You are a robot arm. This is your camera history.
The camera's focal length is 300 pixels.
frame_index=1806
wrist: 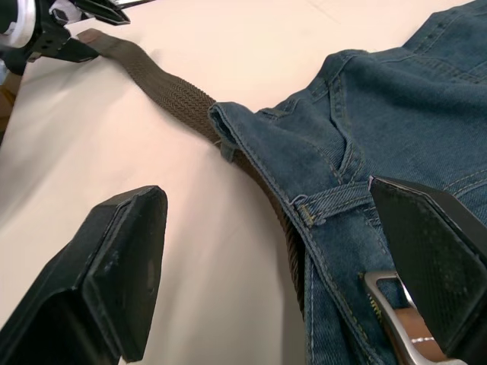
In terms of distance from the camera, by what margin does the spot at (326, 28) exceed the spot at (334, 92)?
By about 9.5 cm.

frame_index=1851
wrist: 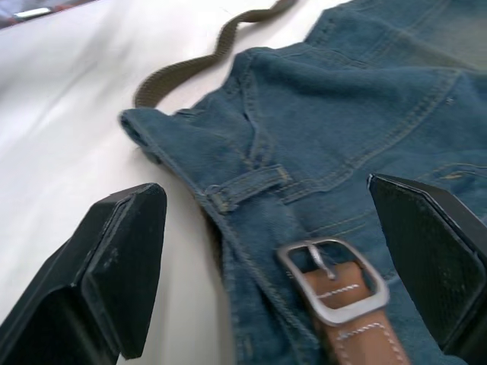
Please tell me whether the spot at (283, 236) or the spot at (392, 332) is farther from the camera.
It's the spot at (283, 236).

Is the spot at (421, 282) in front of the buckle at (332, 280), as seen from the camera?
yep

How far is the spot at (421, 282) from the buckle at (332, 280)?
They're about 6.5 cm apart.

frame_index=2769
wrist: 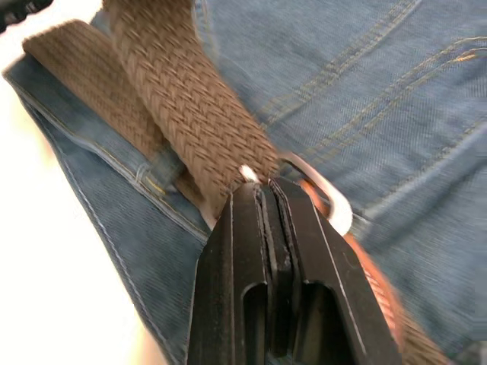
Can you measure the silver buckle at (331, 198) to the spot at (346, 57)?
Straight line: 9.0 cm.

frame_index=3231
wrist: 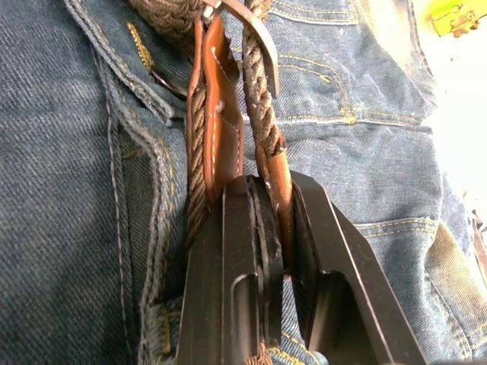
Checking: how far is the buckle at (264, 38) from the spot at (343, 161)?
About 14.2 cm.

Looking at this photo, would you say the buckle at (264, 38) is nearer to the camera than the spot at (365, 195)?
yep

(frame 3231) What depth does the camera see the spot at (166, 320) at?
Approximately 7.7 cm.

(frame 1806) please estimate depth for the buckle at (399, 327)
Estimated at 11.7 cm.

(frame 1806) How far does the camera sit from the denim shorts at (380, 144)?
21.5 cm.

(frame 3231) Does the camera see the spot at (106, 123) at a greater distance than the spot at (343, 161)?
nope

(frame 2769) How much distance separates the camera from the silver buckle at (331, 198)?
That's 11.3 cm.

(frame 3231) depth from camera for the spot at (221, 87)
9.3 cm from the camera.

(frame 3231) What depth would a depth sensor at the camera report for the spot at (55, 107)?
Looks like 9.4 cm.

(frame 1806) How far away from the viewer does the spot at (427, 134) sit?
About 21.4 cm from the camera.

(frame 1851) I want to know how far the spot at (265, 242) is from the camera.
15.7 cm, roughly.

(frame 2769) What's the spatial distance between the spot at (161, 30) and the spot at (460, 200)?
That's roughly 13.0 cm.

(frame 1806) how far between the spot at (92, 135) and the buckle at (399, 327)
My estimate is 27.5 cm.

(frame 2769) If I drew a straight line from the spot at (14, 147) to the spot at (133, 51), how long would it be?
Approximately 11.4 cm.

